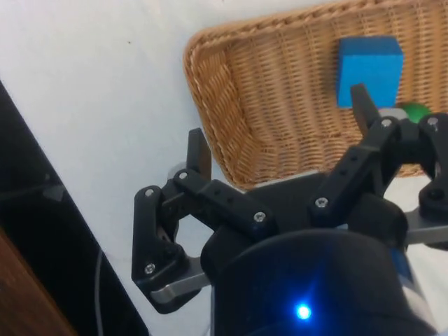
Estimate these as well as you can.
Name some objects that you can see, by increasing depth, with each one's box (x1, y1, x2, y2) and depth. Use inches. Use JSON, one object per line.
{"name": "blue cube", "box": [337, 36, 404, 108], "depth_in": 14.4}
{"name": "green ball", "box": [400, 103, 431, 123], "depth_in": 16.6}
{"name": "wicker basket", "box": [184, 0, 448, 189], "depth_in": 17.8}

